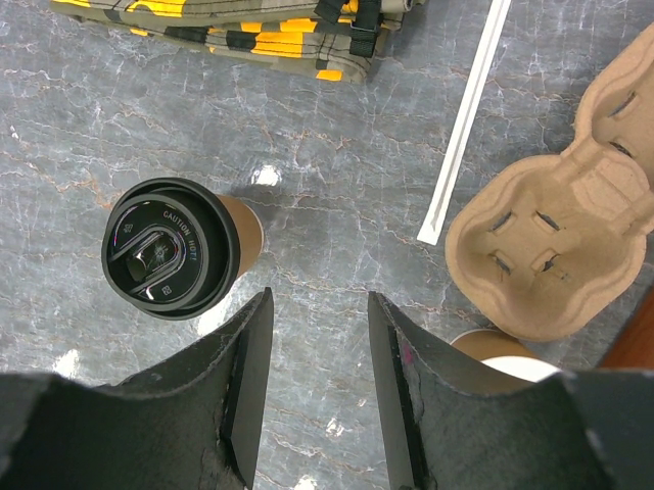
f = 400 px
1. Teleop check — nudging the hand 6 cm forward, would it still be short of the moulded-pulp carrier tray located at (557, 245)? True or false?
True
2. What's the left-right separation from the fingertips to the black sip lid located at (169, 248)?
Left 8.9 cm
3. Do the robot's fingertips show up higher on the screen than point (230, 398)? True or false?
True
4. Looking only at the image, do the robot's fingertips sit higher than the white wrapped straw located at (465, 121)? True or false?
False
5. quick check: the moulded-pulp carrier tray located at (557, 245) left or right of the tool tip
Right
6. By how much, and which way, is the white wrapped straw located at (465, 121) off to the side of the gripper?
Right 10.4 cm
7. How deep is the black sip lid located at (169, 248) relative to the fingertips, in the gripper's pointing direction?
7.0 cm
